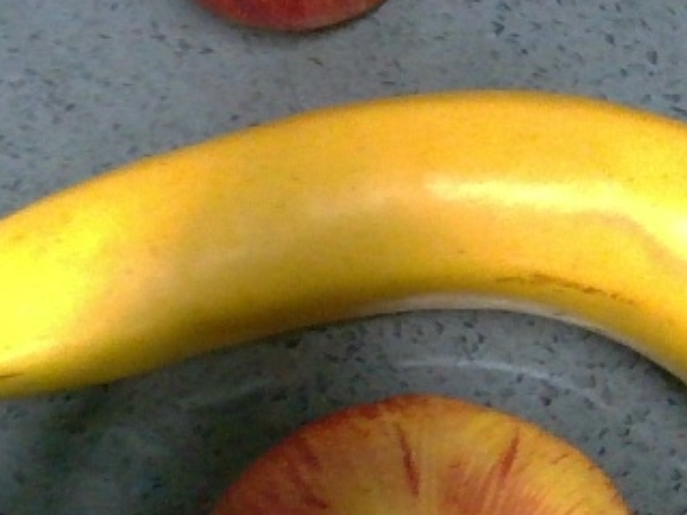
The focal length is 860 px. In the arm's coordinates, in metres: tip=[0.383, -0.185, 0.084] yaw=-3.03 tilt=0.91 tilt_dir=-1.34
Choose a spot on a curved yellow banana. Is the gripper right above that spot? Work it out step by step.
Curved yellow banana: at (621, 222)
Going straight down, the gripper lands at: (332, 468)
Error right in the image ≈ 0.046 m
Error up in the image ≈ 0.042 m
Image right, in the arm's axes = (cos(yaw), sin(yaw)) = (cos(-3.03), sin(-3.03)) = (-0.994, -0.111)
Image up, in the arm's axes = (-sin(yaw), cos(yaw)) = (0.111, -0.994)
Move = error right × image right + error up × image up = 0.046 × (-0.994, -0.111) + 0.042 × (0.111, -0.994) = (-0.041, -0.047) m
Target = tip + move = (0.383, -0.185) + (-0.041, -0.047) = (0.342, -0.232) m
Length of the move = √((-0.041)² + (-0.047)²) = 0.062 m
Lined up (within 0.02 m)? 0.062 ≥ 0.02, so no
